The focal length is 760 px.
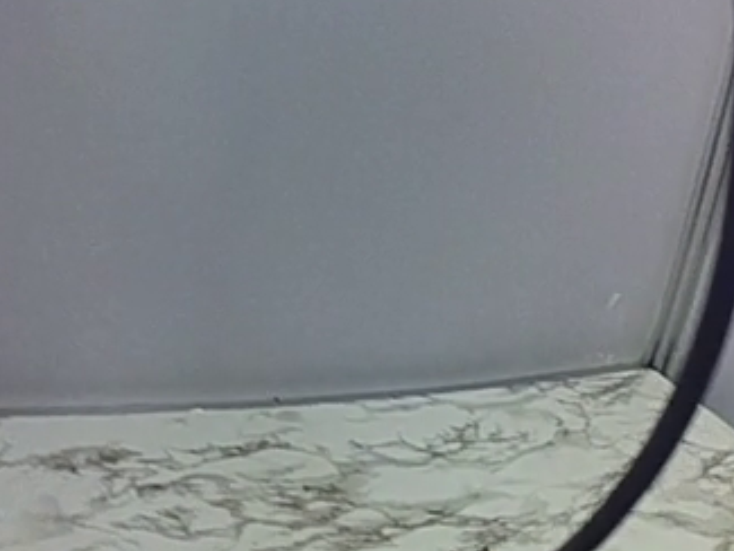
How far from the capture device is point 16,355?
2.236 ft

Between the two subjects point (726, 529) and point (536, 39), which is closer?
point (726, 529)

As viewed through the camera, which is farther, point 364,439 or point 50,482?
point 364,439

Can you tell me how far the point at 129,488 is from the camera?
0.616 meters

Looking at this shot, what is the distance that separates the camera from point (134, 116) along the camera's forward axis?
0.638 metres

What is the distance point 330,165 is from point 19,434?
15.41 inches

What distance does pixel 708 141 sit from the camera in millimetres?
906

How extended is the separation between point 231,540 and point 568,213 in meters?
0.524

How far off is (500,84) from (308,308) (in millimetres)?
303

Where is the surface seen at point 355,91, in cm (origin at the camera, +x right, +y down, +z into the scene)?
(-1.2, -17.3, 70.4)

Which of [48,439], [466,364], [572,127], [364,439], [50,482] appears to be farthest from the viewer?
[466,364]

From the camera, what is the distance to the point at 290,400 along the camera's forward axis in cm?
79.3

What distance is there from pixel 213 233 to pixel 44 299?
0.173 meters

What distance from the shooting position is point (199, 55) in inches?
25.07

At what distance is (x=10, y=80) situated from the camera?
22.95 inches

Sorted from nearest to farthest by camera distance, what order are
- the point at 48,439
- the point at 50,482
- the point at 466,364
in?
1. the point at 50,482
2. the point at 48,439
3. the point at 466,364

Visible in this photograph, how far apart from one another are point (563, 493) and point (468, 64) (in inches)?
17.06

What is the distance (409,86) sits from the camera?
28.42 inches

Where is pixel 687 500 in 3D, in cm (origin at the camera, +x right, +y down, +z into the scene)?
(31.6, 23.4, 70.1)

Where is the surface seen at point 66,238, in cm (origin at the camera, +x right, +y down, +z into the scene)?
(-27.3, -2.9, 65.7)

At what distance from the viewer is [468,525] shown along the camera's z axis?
2.106ft

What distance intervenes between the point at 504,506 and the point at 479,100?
402 millimetres

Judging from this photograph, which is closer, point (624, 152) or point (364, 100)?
point (364, 100)
